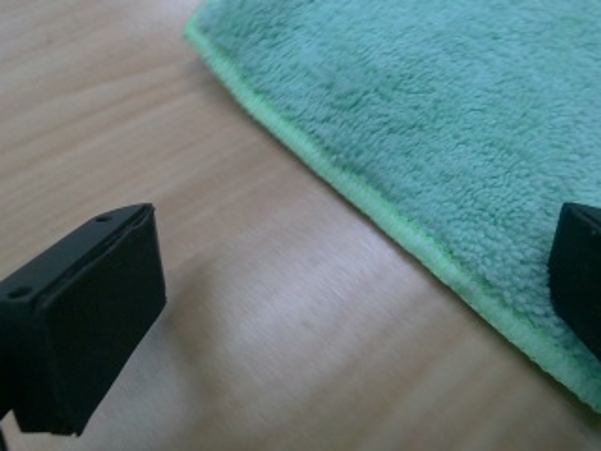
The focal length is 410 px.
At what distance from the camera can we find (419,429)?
87 mm

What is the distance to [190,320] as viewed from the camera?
103mm

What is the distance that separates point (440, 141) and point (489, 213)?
0.072 ft

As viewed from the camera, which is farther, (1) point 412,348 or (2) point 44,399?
(1) point 412,348

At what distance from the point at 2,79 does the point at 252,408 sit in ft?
0.45

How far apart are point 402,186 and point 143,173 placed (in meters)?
0.07

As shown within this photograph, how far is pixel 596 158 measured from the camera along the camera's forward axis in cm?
9.5

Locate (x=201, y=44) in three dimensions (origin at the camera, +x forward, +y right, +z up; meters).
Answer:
(0.121, -0.029, 0.053)

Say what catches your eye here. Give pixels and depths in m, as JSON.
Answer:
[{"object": "cloth", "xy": [513, 121], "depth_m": 0.101}, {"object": "light green hem", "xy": [372, 205], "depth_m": 0.098}]

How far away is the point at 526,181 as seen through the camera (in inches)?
3.69

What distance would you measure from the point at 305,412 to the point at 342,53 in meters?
0.09

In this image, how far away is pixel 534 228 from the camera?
3.50 inches

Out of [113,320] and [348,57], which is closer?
[113,320]

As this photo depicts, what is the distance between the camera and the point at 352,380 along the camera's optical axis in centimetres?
9.3

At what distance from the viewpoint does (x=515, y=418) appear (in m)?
0.09

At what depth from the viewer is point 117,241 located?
7.5 centimetres

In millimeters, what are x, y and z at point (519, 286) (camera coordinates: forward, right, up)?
(84, 47, -13)

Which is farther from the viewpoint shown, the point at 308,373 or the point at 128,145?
the point at 128,145
